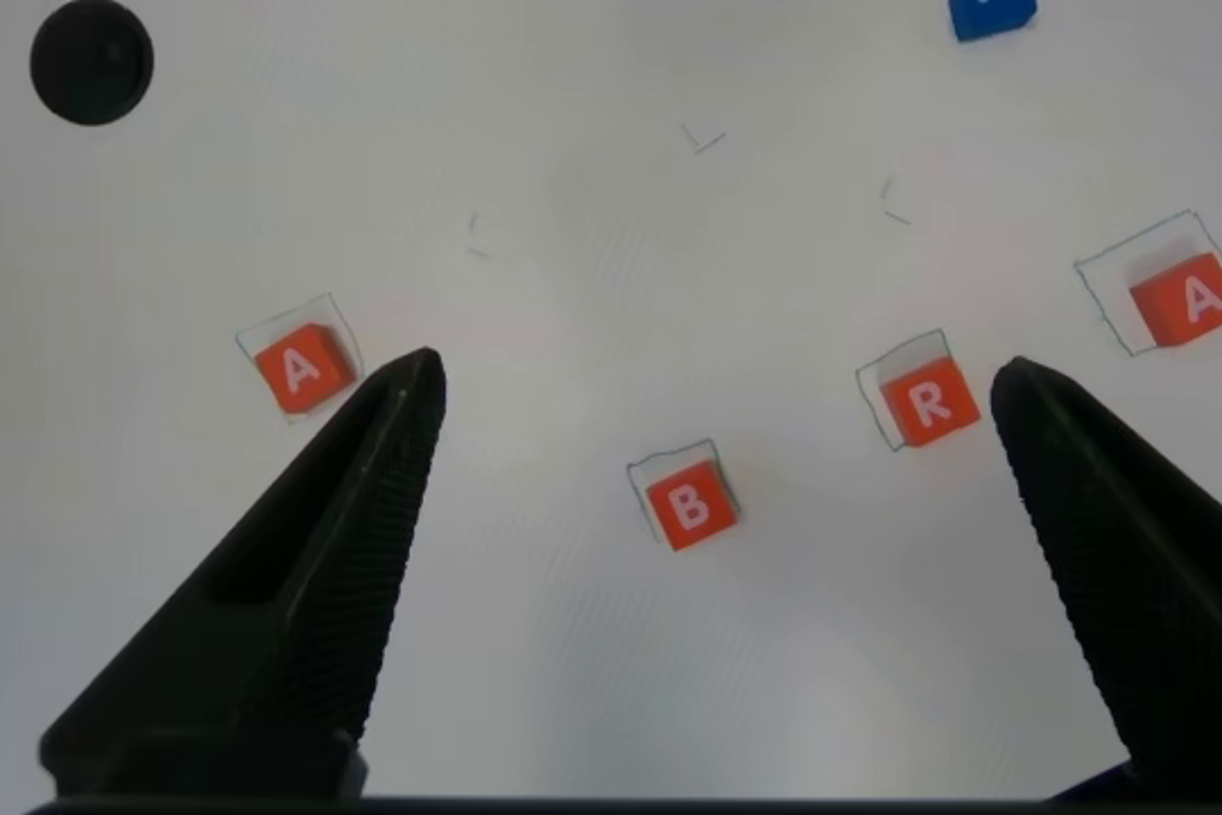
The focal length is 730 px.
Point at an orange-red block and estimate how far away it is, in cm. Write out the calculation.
Position in the image: (693, 505)
Edge pixels: (660, 520), (727, 488)
Size in the image = √((727 - 660)² + (520 - 488)²) = 74 px
True size ≈ 3.2 cm
Distance = focal length · true size / size in the image = 730 · 3.2 / 74 = 31.6 cm
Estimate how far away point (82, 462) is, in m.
0.335
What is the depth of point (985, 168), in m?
0.318
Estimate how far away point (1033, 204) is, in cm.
31.7
